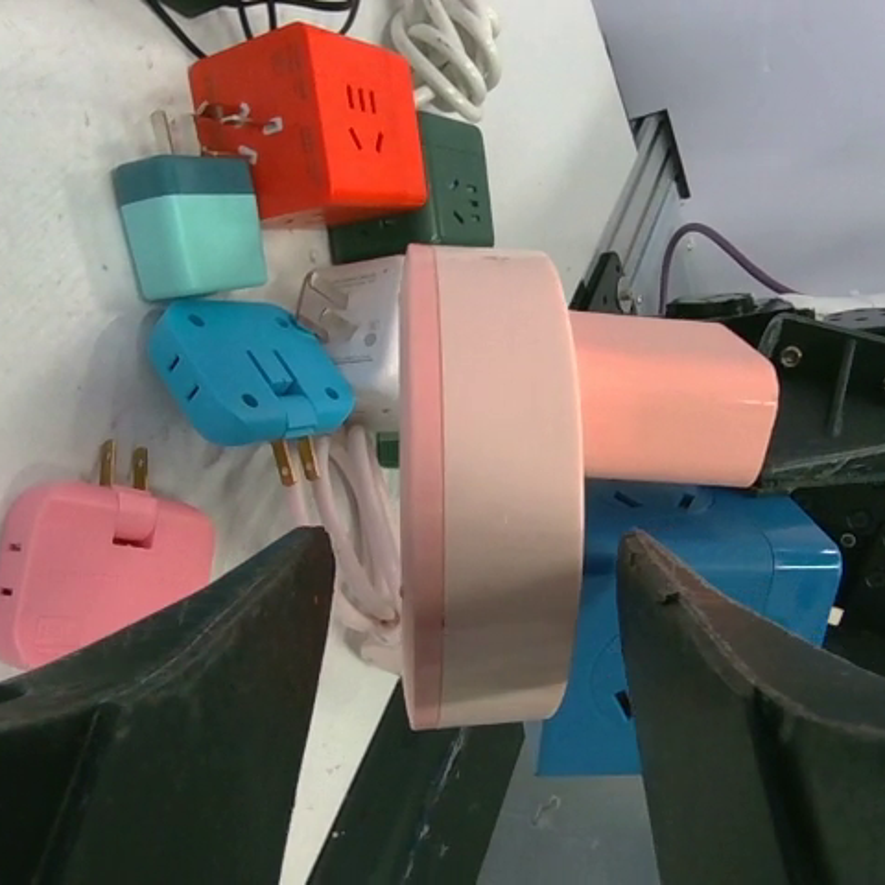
Would the teal cube near (192, 224) go between two walls 3 centimetres apart? (Y/N)
=> N.
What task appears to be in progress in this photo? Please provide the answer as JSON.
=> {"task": "handling a round pink object with a gripper near a collection of plugs and adapters"}
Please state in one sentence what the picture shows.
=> The picture shows a gripper's dark fingers on either side of a round pink object, with an assortment of colourful electrical plugs and adapters on a white surface.
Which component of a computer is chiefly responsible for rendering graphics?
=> The graphics processing unit (GPU)
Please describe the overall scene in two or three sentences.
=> Several colourful plugs and power adapters, including orange, teal, blue, green, white and pink ones, are gathered on a white surface. A round, pale pink object is positioned between two dark gripper fingers in the foreground. Bundled white cables and some black cables are also visible.
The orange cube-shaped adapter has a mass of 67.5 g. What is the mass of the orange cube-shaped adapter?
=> The orange cube-shaped adapter has a mass of 67.5 g.
Of the two, the pink round plug near (489, 487) and the teal cube near (192, 224), which one is farther back?
=> The teal cube.
